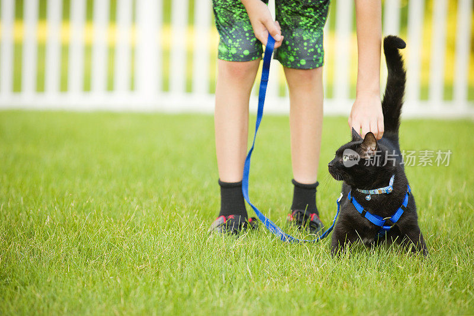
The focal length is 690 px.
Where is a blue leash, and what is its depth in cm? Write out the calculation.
Pixel: (249, 155)
Opposite edges: (268, 34), (284, 241)
Apparent size = sqrt((284 - 268)^2 + (241 - 34)^2) = 208 px
Real size ≈ 50.2 cm
Depth = focal length * real size / apparent size = 690 * 50.2 / 208 = 166.5 cm
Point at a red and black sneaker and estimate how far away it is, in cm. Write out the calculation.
Pixel: (232, 224)
Opposite edges: (209, 227), (256, 222)
Apparent size = sqrt((256 - 209)^2 + (227 - 222)^2) = 47 px
Real size ≈ 11.7 cm
Depth = focal length * real size / apparent size = 690 * 11.7 / 47 = 171.8 cm
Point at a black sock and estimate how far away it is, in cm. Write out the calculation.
Pixel: (231, 199)
Opposite edges: (227, 182), (236, 214)
Apparent size = sqrt((236 - 227)^2 + (214 - 182)^2) = 33 px
Real size ≈ 8.5 cm
Depth = focal length * real size / apparent size = 690 * 8.5 / 33 = 177.7 cm
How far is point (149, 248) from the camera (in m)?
1.574
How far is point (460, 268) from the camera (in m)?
1.508
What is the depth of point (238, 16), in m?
1.660
